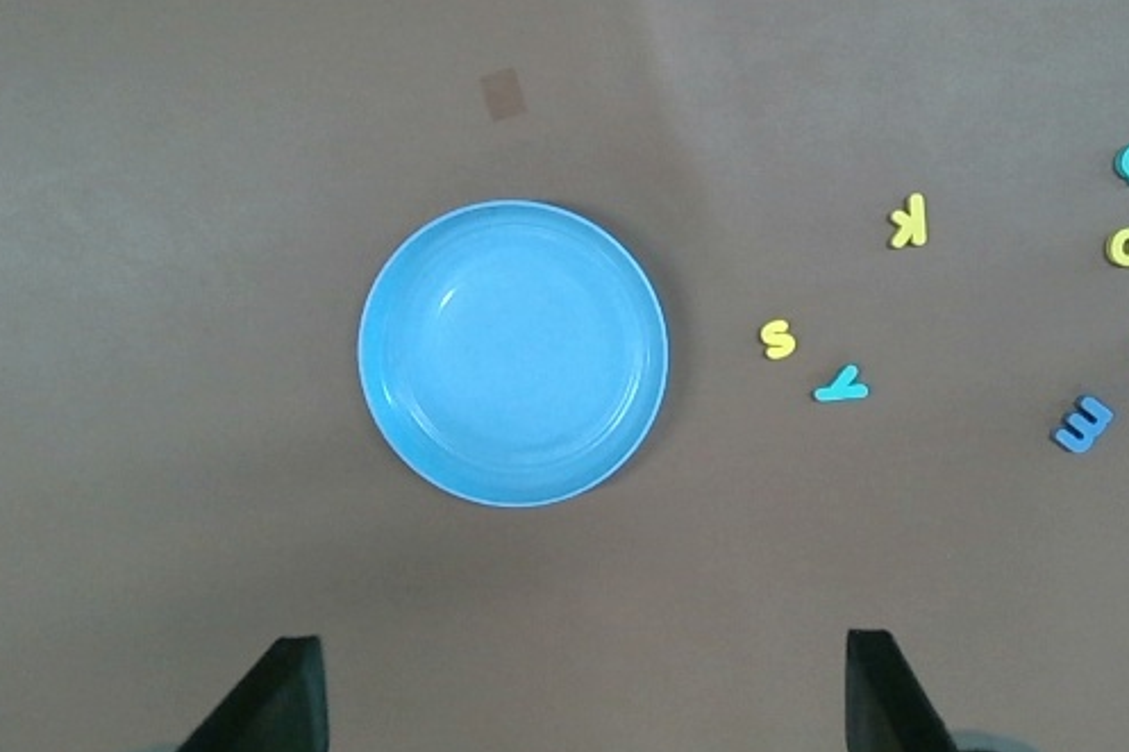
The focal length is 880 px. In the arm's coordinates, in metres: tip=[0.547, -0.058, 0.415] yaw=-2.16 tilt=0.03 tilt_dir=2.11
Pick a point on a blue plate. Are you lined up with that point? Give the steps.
Blue plate: pixel (514, 339)
Where the gripper would land: (639, 337)
Error right in the image ≈ -0.082 m
Error up in the image ≈ 0.000 m
Image right, in the arm's axes = (cos(yaw), sin(yaw)) = (cos(-2.16), sin(-2.16)) = (-0.556, -0.831)
Image up, in the arm's axes = (-sin(yaw), cos(yaw)) = (0.831, -0.556)
Move = error right * image right + error up * image up = -0.082 * (-0.556, -0.831) + 0.000 * (0.831, -0.556) = (0.046, 0.068) m
Target = tip + move = (0.547, -0.058) + (0.046, 0.068) = (0.593, 0.010) m
Length of the move = sqrt(0.046^2 + 0.068^2) = 0.082 m
Lined up (within 0.02 m)? 0.082 >= 0.02, so no
